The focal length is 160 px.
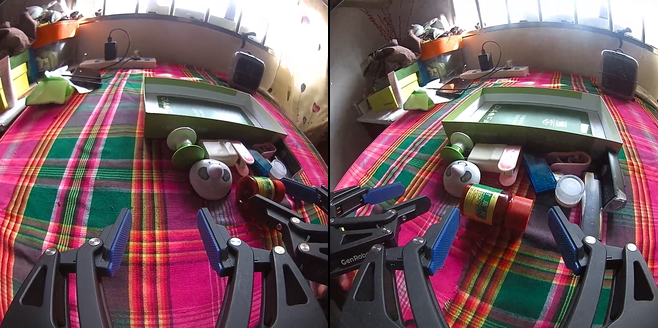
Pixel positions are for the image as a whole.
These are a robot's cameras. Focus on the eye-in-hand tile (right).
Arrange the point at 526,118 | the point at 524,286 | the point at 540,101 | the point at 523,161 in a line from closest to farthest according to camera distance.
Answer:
the point at 524,286, the point at 523,161, the point at 526,118, the point at 540,101

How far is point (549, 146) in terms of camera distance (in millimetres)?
172

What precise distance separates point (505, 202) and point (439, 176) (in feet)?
0.35

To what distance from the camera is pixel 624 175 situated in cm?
13.8

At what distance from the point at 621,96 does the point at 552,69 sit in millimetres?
318

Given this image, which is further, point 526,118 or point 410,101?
point 410,101

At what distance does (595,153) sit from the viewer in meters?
0.15

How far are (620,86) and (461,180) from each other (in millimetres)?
439

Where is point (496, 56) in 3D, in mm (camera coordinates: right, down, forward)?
(6, -484, 575)

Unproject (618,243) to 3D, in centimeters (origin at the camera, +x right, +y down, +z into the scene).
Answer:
(11.0, 7.0, 9.1)

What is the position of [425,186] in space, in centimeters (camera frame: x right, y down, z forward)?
(-8.5, 2.8, 17.8)

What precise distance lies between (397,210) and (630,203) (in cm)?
22.9

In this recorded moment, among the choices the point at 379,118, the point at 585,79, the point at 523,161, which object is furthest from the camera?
the point at 379,118

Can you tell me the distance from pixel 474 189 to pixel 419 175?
4.45 inches

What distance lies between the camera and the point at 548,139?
0.546 ft

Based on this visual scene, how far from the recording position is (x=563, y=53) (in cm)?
44.0

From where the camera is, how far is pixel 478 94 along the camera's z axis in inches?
11.41

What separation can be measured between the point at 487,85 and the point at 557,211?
1.403 feet

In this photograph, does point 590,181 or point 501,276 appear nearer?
point 501,276

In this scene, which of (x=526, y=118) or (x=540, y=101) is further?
(x=540, y=101)

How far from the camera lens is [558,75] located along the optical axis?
445 mm

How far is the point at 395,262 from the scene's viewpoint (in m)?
0.06

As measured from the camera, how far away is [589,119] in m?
0.22
